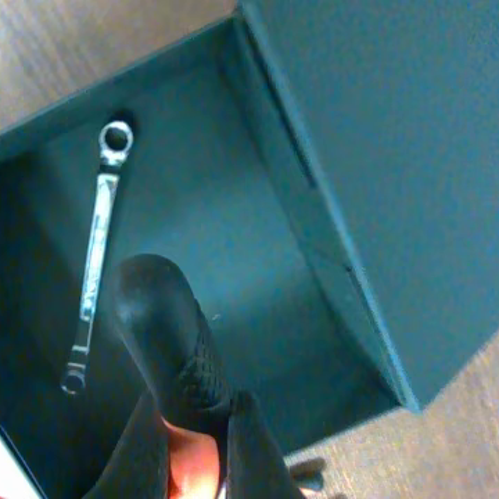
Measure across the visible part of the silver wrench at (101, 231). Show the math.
Actual size ≈ 17.1 cm
Opposite edges: (76, 394), (118, 121)
Size in pixels = √((118 − 76)² + (394 − 121)²) = 276 px
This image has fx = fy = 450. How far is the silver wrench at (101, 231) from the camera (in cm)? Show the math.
Distance = focal length × actual size ÷ size in pixels = 450 × 17.1 ÷ 276 = 27.9 cm
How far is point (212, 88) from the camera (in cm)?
25.6
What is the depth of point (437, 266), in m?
0.220
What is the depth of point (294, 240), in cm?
27.7
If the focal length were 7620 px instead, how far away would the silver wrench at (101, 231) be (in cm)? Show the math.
Distance = focal length × actual size ÷ size in pixels = 7620 × 17.1 ÷ 276 = 472.1 cm
